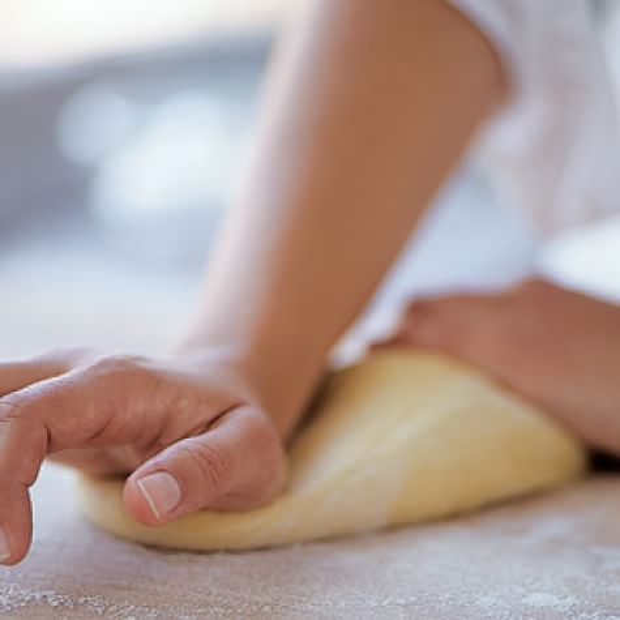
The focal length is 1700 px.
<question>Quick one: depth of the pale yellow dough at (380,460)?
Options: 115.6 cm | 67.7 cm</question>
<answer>67.7 cm</answer>
